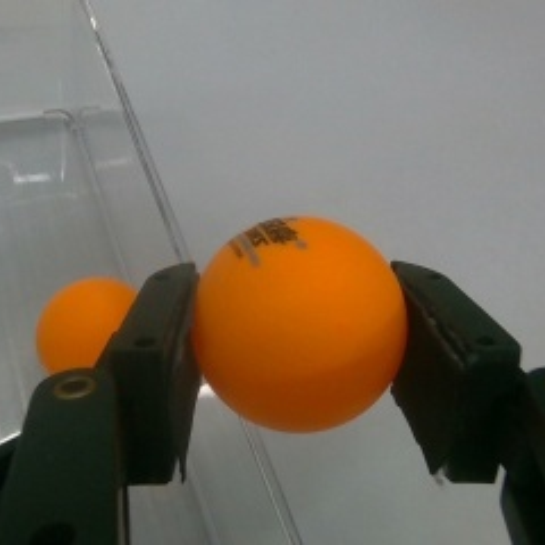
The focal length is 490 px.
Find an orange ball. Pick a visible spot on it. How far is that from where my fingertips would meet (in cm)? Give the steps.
Where the fingertips would meet: pixel (287, 305), depth ≈ 11.4 cm
Orange ball: pixel (300, 303), depth ≈ 6.5 cm
Forward = object depth − fingertip depth = 6.5 − 11.4 = -4.9 cm
Right of the fingertips ≈ -0.2 cm
Down from the fingertips ≈ -0.3 cm
Total distance = √(forward² + right² + down²) = √((-4.9)² + (-0.2)² + (-0.3)²) = 4.9 cm
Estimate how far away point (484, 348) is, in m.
0.065
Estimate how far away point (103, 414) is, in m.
0.064
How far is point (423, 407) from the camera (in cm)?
7.8
